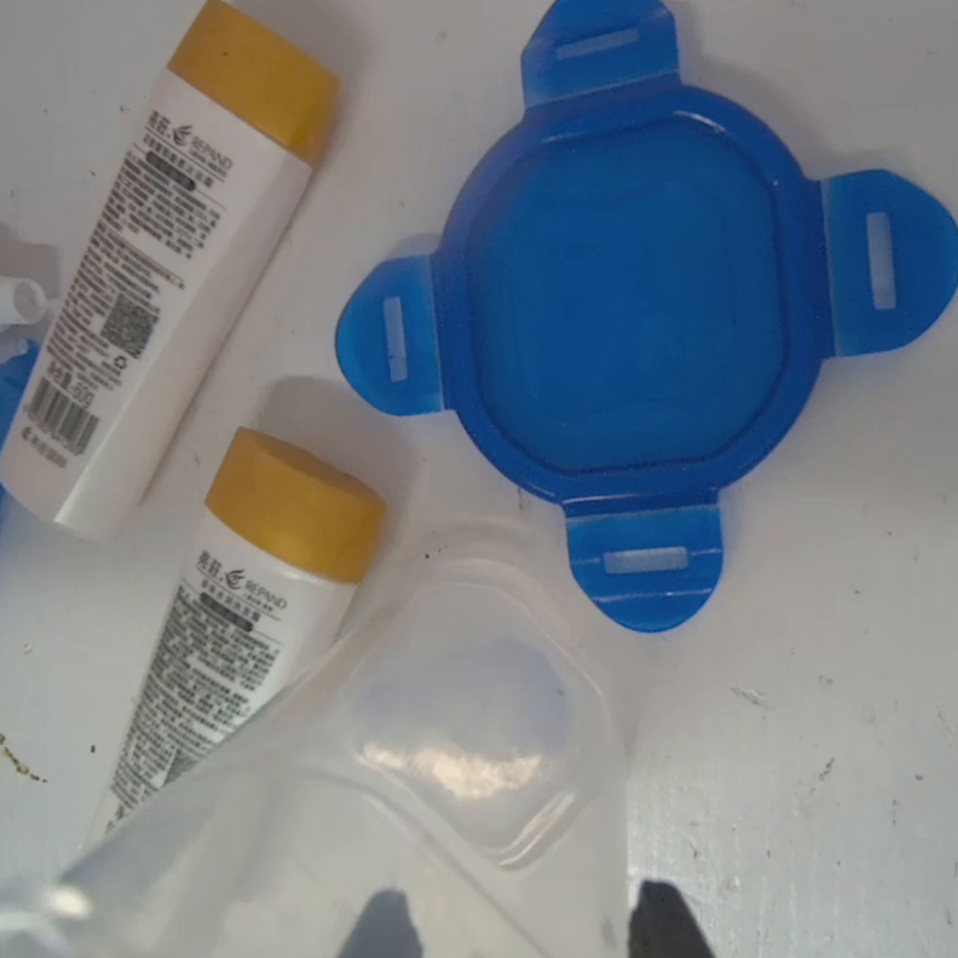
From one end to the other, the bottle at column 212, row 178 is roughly 0.12 m.
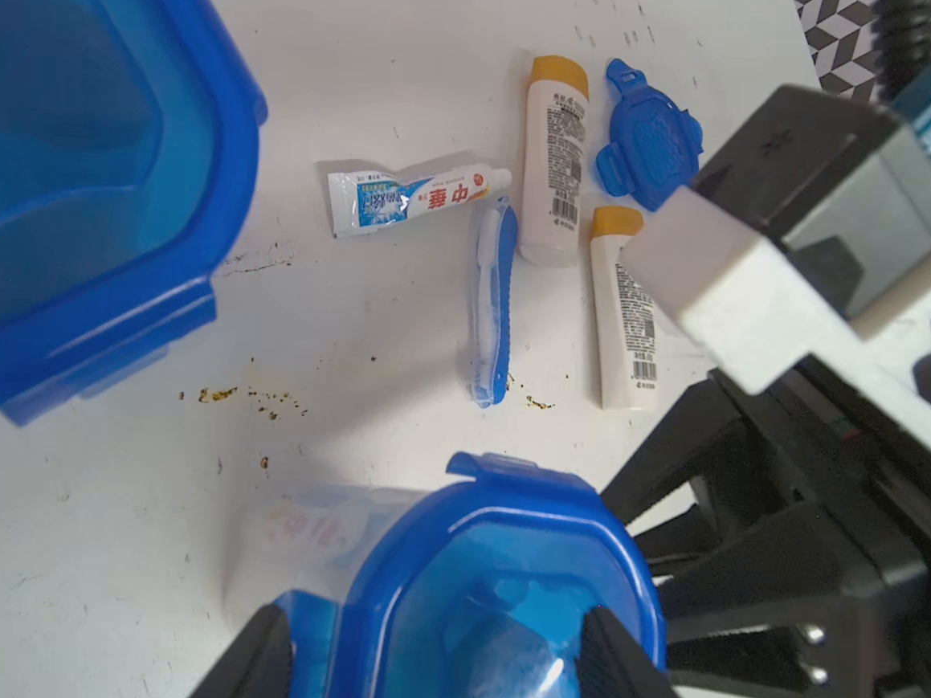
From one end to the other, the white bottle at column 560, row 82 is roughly 0.12 m.
